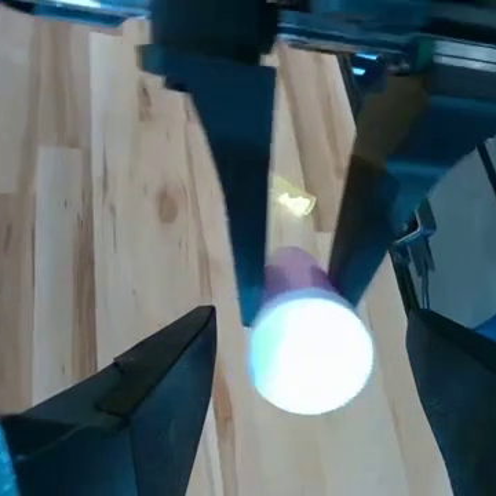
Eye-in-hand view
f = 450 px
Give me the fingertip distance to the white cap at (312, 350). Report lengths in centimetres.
Approximately 0.6 centimetres.
